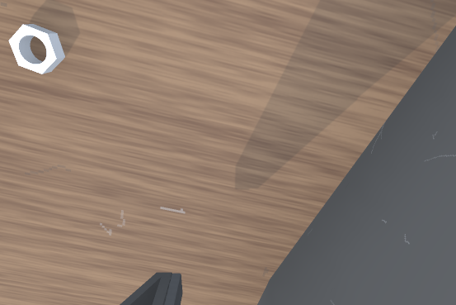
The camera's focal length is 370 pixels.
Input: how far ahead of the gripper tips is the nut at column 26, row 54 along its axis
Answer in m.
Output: 0.020 m
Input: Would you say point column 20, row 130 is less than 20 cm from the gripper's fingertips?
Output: yes
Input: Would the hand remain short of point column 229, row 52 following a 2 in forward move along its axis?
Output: no
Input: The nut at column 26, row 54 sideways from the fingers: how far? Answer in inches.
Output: left 2.7 in
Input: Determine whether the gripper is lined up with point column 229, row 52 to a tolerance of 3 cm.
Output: no
